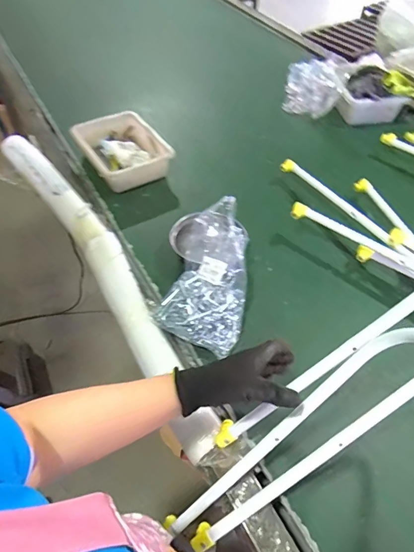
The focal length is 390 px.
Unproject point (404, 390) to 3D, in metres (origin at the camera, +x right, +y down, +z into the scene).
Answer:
(0.255, 0.148, 0.511)

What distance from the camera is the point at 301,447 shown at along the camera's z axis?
59.8cm

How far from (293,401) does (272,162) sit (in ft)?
2.262

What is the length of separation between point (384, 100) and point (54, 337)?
1490mm

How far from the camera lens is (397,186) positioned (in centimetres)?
98.7

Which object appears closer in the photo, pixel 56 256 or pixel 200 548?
pixel 200 548

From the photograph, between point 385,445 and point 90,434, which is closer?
point 90,434

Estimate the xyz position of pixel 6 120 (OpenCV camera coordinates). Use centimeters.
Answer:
(-109.3, -84.7, 215.5)

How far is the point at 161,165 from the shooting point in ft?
3.122

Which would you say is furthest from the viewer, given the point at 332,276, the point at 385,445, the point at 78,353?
the point at 78,353

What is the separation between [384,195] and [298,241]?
0.894 ft

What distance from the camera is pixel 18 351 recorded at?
1.578 m

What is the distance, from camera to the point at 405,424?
2.003 ft

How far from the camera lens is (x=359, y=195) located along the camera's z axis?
913 mm

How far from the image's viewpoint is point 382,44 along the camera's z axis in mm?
2002

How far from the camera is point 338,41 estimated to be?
2.116m

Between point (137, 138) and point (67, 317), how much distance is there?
0.966 metres

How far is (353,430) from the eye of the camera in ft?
1.682

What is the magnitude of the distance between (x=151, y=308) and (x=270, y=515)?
37.4 centimetres

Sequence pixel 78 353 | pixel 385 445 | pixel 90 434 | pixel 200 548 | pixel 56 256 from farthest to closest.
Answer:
1. pixel 56 256
2. pixel 78 353
3. pixel 385 445
4. pixel 200 548
5. pixel 90 434

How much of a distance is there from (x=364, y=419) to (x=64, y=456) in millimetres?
366

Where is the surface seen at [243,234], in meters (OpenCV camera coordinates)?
(0.067, -0.076, 0.723)

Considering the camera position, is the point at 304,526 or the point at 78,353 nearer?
the point at 304,526
